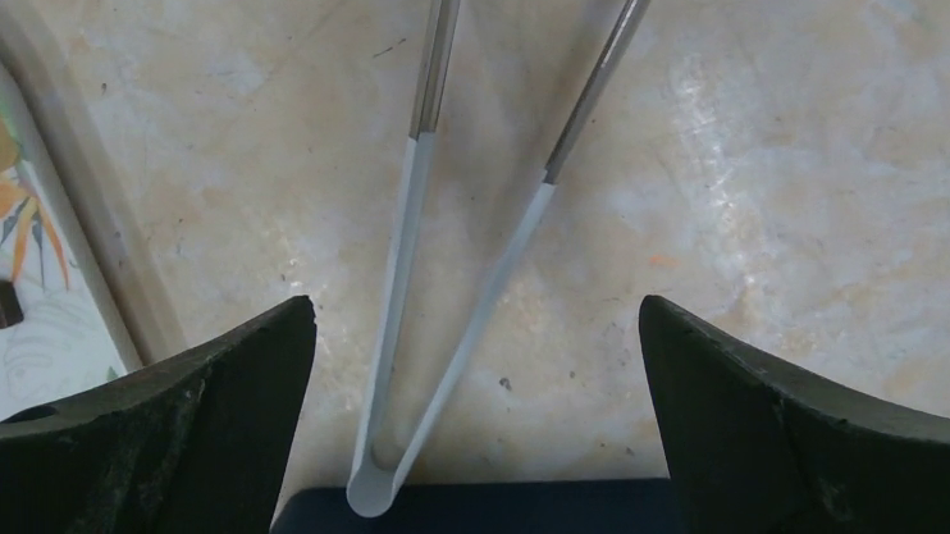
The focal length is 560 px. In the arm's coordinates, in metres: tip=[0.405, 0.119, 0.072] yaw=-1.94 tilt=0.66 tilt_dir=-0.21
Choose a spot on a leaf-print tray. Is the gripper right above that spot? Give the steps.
Leaf-print tray: at (22, 366)
Where the gripper would land: (497, 256)
Offset right in the picture: about -0.194 m
Offset up in the picture: about -0.053 m
Picture right, in the arm's axes = (cos(yaw), sin(yaw)) = (cos(-1.94), sin(-1.94)) = (-0.361, -0.933)
Picture up, in the arm's axes = (-sin(yaw), cos(yaw)) = (0.933, -0.361)
Move = offset right * picture right + offset up * picture up = -0.194 * (-0.361, -0.933) + (-0.053) * (0.933, -0.361) = (0.021, 0.200) m
New position = tip + move = (0.405, 0.119) + (0.021, 0.200) = (0.426, 0.319) m
Length of the move = sqrt(0.021^2 + 0.200^2) = 0.201 m
Lined up (within 0.02 m)? 0.201 >= 0.02, so no
